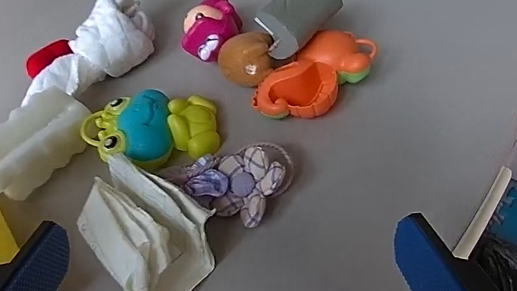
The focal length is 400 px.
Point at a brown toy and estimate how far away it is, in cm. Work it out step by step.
Location: (244, 61)
Endpoints: (217, 59), (271, 59)
Size in pixels = 271 - 217 = 54 px
Physical size ~ 3.5 cm
Distance from the camera = focal length * physical size / size in pixels = 400 * 3.5 / 54 = 25.9 cm
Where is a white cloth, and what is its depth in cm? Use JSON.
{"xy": [144, 229], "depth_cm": 17.3}
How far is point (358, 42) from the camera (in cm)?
23.4
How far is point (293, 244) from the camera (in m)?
0.17
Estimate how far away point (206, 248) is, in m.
0.17
